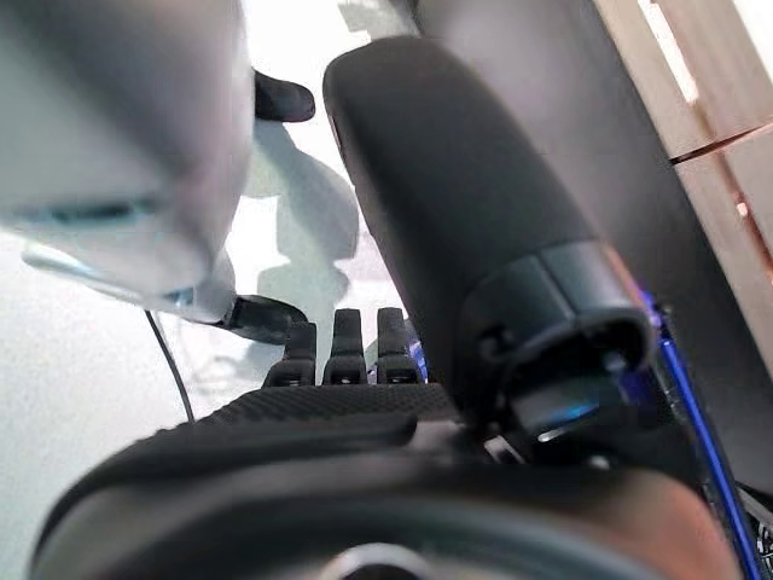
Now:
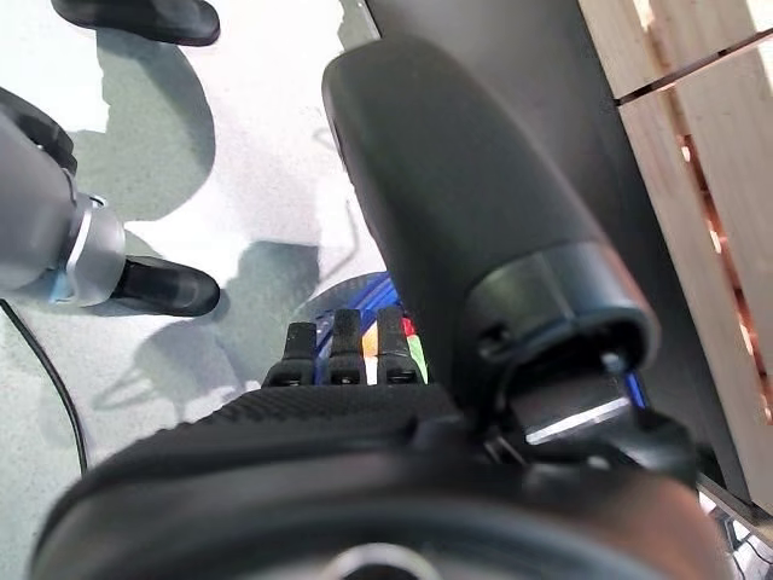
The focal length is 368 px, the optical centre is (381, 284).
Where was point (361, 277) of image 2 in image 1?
hidden
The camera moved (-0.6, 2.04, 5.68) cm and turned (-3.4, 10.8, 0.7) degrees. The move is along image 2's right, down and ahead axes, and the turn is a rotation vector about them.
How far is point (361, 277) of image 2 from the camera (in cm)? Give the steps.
Same point in image 1: hidden, so can't triangulate
Estimated depth ≈ 57.5 cm
